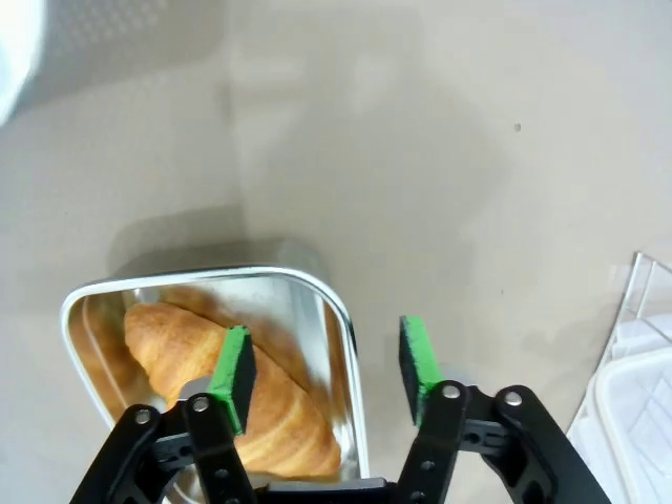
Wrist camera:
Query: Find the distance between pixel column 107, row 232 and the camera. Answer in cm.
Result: 16.5 cm
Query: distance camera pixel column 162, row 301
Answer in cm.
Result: 17.3 cm
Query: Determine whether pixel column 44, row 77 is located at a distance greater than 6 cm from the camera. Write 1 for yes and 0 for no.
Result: 1
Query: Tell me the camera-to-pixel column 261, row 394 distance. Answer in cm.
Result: 16.9 cm
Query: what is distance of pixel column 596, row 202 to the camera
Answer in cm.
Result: 16.9 cm
